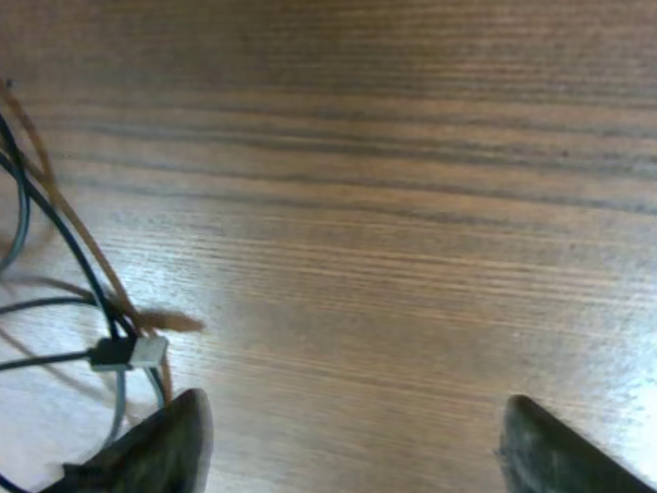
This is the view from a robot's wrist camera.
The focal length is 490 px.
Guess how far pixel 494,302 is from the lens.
approx. 6.1 in

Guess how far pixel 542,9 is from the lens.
approx. 4.7 in

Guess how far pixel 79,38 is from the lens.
approx. 6.7 in

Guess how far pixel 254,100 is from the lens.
approx. 6.2 in

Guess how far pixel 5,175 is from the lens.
approx. 8.2 in

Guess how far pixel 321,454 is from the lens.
approx. 8.3 in

